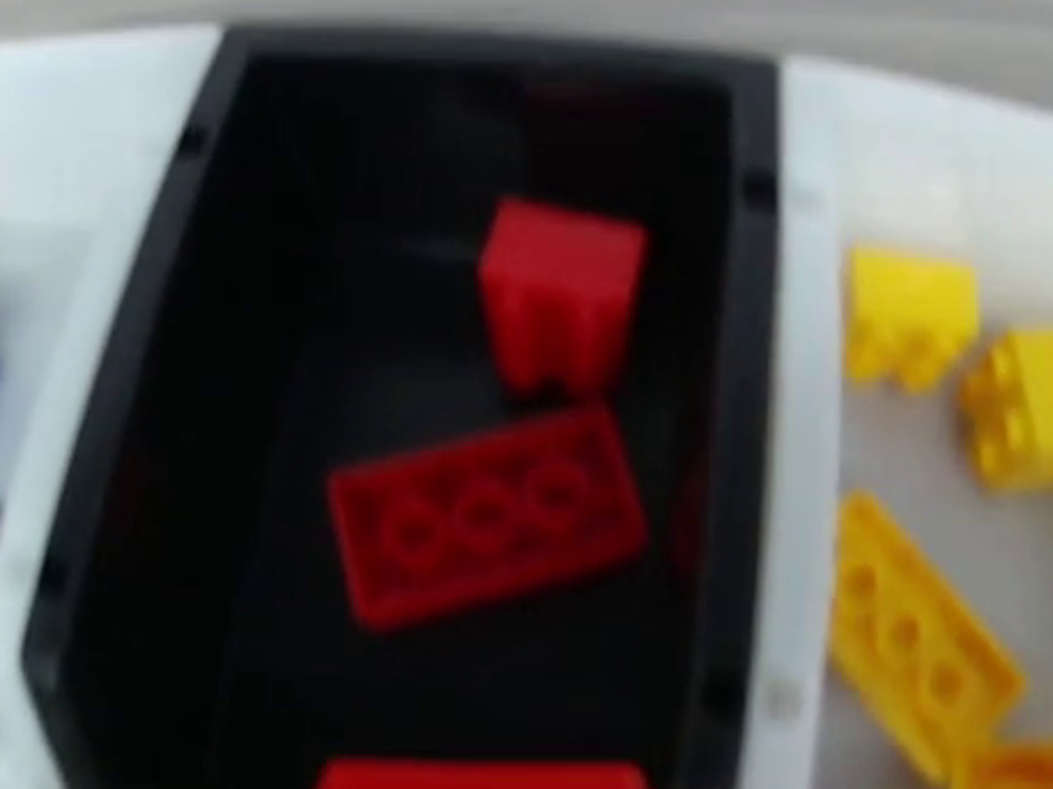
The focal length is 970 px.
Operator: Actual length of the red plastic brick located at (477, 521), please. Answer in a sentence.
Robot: Along its longest axis, the red plastic brick located at (477, 521) measures 6.5 centimetres.
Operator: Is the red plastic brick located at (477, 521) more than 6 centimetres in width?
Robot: no
